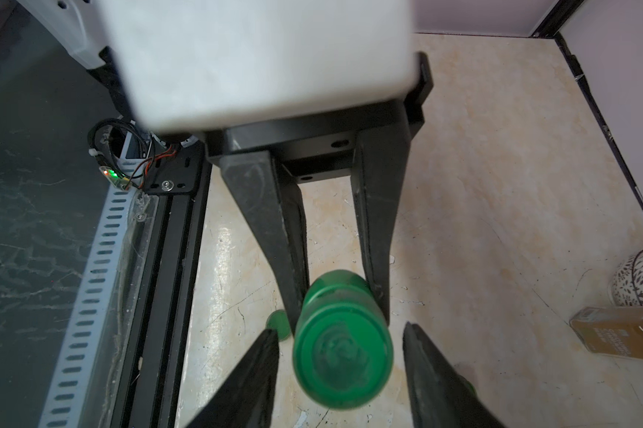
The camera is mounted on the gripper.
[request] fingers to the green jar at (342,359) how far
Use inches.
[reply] 0.6 in.
